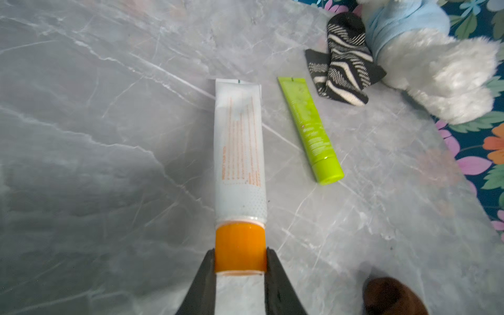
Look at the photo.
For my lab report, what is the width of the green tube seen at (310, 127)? Probably around 33 mm.
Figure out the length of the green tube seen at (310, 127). That's around 151 mm.
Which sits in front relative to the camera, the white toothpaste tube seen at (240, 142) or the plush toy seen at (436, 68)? I'd say the white toothpaste tube.
